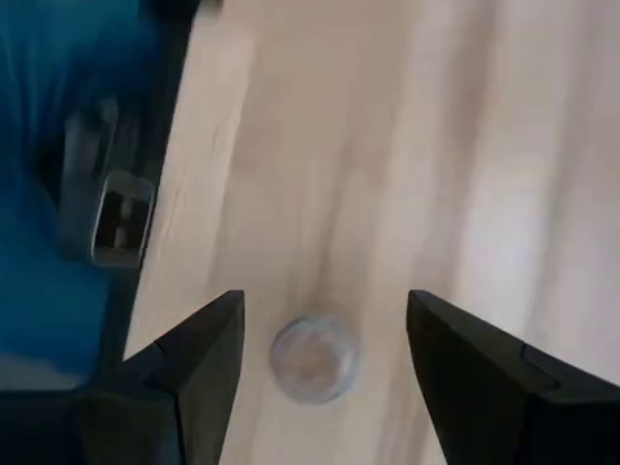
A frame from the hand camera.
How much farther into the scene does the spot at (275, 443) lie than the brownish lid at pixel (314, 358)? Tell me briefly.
55 millimeters behind.
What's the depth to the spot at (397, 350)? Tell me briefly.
Somewhere near 231 millimeters.
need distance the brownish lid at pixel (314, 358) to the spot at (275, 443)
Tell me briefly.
About 88 millimeters, straight-line.
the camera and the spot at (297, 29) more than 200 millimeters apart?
Yes
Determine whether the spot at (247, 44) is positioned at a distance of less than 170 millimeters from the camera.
No
